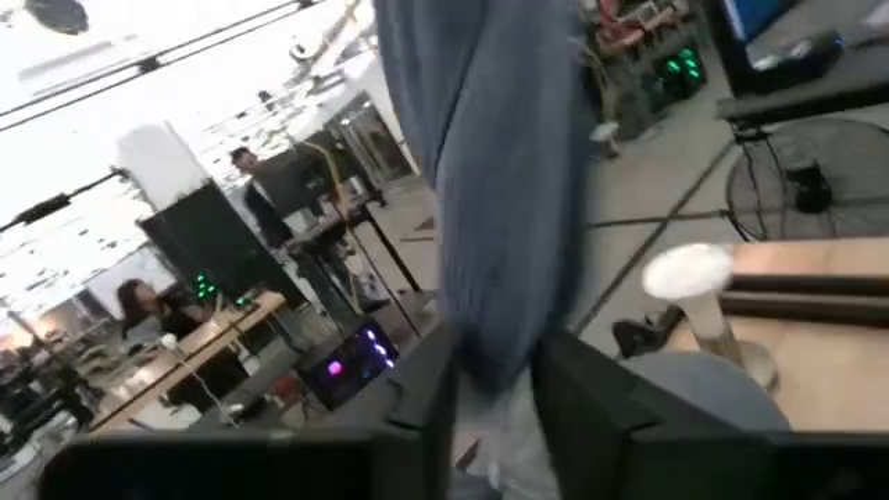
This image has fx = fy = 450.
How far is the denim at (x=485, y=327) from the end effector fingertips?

Approximately 10 millimeters.

